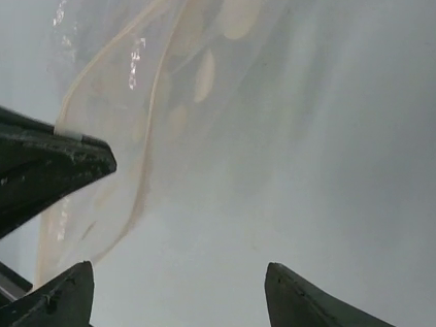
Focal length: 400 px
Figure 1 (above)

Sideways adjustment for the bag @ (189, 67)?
It comes to 0.9 cm right.
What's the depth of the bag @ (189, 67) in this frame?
That's 31.6 cm.
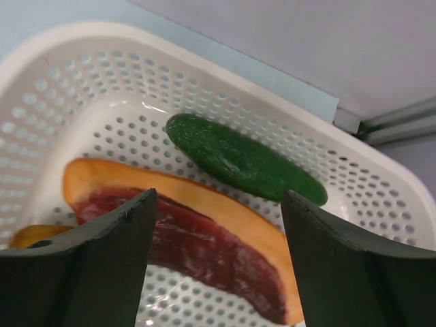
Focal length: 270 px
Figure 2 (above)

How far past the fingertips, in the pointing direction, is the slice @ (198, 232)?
Around 1.2 cm forward.
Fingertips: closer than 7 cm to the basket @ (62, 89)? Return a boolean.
False
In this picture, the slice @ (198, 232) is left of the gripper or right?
Easy: left.
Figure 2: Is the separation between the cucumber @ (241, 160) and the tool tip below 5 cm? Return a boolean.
False
